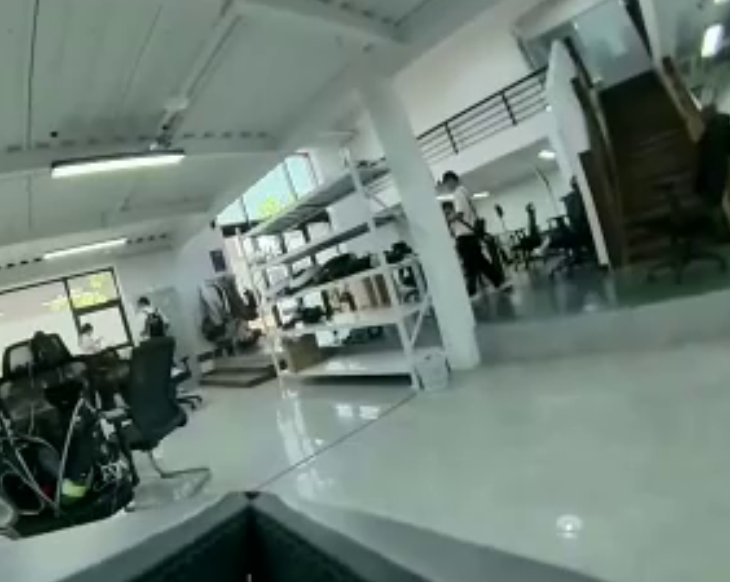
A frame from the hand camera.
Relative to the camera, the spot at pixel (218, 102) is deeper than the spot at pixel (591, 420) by 1.35 m.
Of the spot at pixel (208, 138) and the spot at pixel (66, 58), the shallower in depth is the spot at pixel (66, 58).
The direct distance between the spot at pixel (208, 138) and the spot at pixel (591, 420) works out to 3.97 m.
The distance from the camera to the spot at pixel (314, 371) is 3.97 m.
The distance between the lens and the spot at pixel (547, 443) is 1.76 m.
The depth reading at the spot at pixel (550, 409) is 2.10 m.
